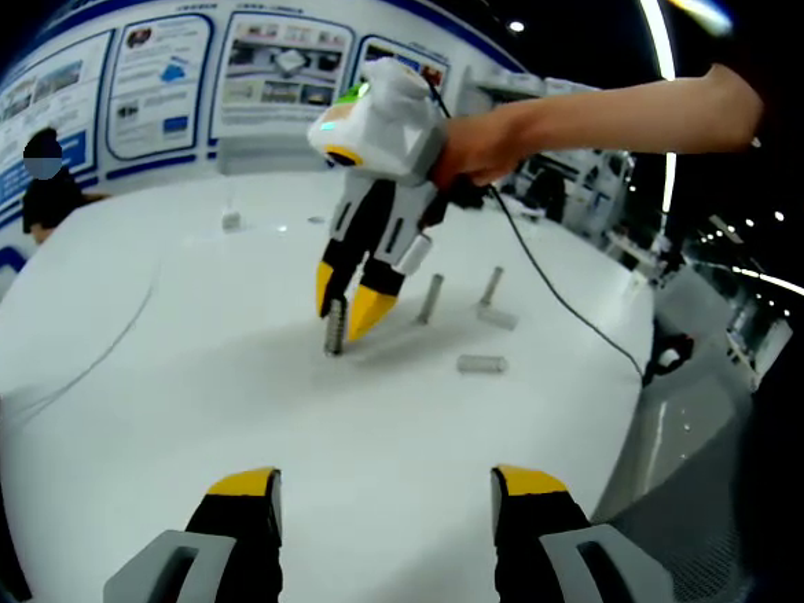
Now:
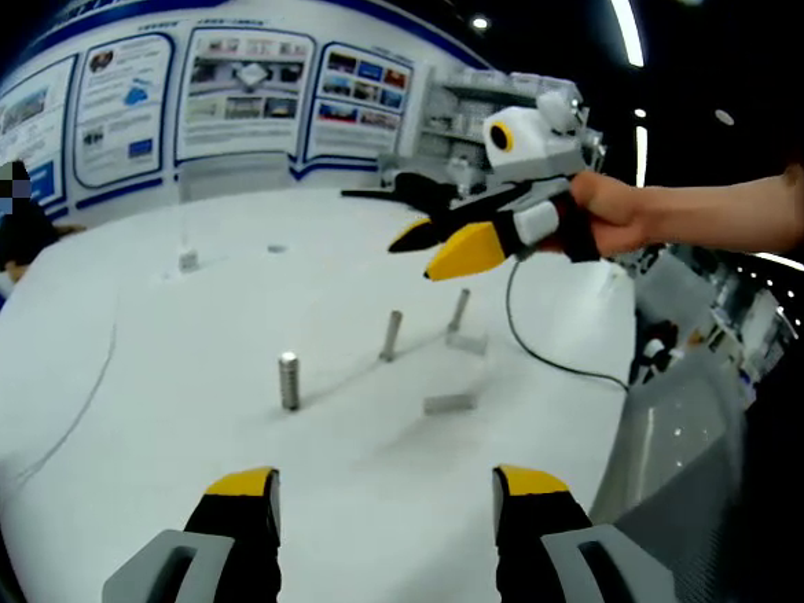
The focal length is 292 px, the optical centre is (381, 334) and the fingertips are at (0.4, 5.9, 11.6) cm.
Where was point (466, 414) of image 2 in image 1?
[497, 377]
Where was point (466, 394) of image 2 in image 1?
[498, 358]
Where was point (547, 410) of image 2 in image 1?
[572, 383]
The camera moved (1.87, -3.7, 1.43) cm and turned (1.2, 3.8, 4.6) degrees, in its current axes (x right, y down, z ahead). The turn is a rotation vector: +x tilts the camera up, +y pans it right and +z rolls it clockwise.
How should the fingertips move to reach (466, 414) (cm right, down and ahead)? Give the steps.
Same point in image 1: (497, 377)
Lens distortion: too large to triangulate
Depth: about 26.8 cm
Right of the camera: about 8.2 cm
Down from the camera: about 7.8 cm
Offset = (right, down, depth) - fingertips = (8.2, 7.8, 26.8) - (0.4, 5.9, 11.6) = (7.8, 1.9, 15.2) cm
Between the fingers? no
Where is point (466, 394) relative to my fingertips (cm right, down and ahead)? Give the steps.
Same point in image 1: (498, 358)
Lens distortion: small
Without the rotation = (498, 358) rotated by (-1.2, -3.8, -4.6) degrees = (478, 355)
Parallax in y = 355 - 394 = -39 px
Pixels from centre = 355 - 334 = 21 px
Depth = (focal length * move down - pixels from centre * move ahead) / parallax = (292 * (-3.7) - 21 * 1.43) / (-39) = (-1080.4 - 30.03) / (-39) = -1110.43 / (-39) = 28.5 cm
Right of the camera: about 8.7 cm
Down from the camera: about 6.2 cm
Offset = (right, down, depth) - fingertips = (8.7, 6.2, 28.5) - (0.4, 5.9, 11.6) = (8.3, 0.3, 16.9) cm
Between the fingers? no
